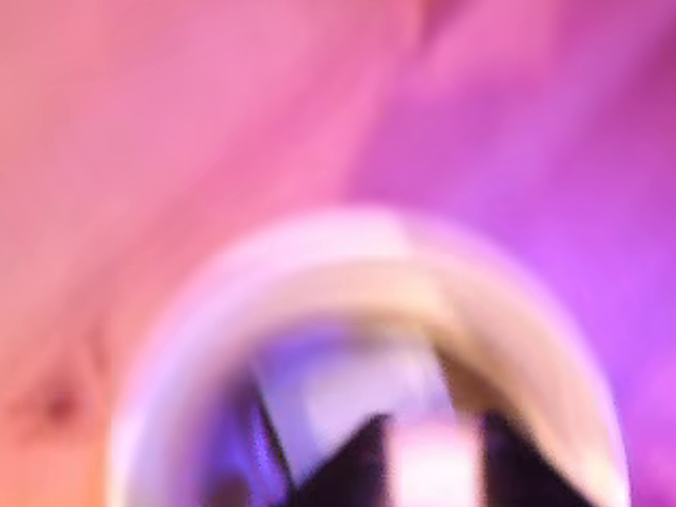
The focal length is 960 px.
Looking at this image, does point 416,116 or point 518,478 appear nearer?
point 518,478

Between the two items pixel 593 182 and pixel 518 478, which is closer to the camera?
pixel 518 478

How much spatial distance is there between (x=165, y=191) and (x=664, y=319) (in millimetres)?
129

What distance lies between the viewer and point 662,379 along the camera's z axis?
9.21 inches

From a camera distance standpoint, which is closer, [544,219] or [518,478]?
[518,478]

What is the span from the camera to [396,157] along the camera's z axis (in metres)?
0.25

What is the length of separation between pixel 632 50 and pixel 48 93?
15.4 cm

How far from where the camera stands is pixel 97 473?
232mm

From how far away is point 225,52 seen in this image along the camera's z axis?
0.838 feet

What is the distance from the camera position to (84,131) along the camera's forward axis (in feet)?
0.82

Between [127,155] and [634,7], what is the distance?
0.14 meters

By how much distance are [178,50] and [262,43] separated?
2.2 cm

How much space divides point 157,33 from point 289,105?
0.04m

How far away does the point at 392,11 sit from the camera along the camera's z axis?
257mm

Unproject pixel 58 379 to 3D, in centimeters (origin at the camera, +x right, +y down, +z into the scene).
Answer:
(-6.7, 3.0, 23.7)

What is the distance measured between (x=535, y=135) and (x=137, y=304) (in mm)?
110

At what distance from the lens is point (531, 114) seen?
250mm

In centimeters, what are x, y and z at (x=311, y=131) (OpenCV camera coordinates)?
(-0.7, -3.2, 25.0)

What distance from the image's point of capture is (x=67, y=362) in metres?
0.24

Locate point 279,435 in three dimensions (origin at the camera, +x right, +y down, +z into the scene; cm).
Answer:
(-1.2, 3.8, 20.3)

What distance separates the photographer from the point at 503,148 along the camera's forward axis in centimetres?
24.8
